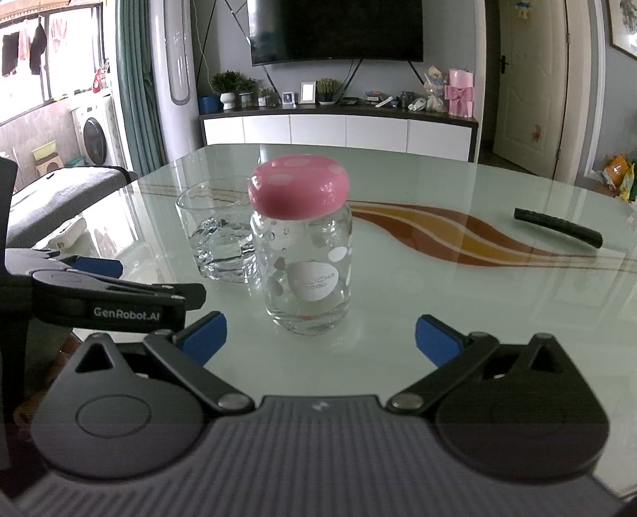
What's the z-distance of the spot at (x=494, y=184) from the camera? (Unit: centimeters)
50.6
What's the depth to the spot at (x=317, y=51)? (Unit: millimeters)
1690
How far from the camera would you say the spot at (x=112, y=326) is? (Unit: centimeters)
11.7
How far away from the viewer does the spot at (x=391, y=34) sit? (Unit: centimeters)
147.7
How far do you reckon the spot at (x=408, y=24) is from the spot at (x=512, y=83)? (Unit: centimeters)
123.7
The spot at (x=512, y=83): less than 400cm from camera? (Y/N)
Y
